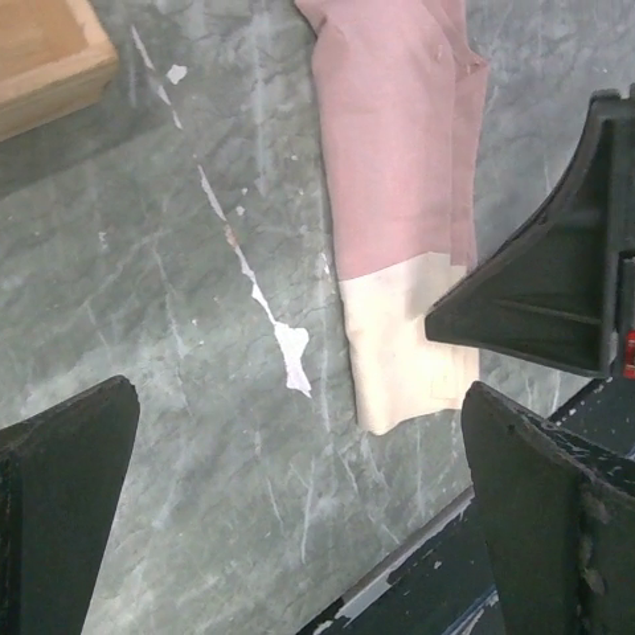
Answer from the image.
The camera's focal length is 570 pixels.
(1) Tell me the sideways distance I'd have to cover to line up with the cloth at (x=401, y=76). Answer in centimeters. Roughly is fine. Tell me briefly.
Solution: 4 centimeters right or so.
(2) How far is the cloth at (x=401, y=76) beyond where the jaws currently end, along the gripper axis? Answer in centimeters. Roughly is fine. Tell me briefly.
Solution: It's 18 centimeters.
